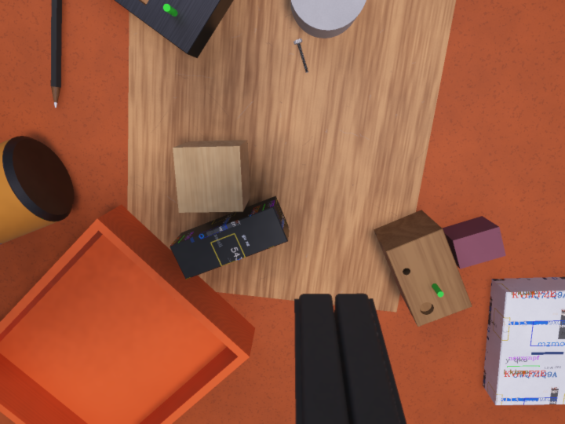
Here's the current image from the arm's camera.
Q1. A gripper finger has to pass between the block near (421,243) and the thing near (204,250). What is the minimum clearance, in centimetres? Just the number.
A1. 8

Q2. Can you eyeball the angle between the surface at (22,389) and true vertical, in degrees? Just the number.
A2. 0

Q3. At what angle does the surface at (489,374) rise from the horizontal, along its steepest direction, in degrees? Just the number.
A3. 90

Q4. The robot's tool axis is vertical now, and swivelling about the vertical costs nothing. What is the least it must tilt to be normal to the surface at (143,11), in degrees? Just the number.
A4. 0

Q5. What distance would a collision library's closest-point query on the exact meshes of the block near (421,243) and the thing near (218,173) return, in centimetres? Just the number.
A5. 12

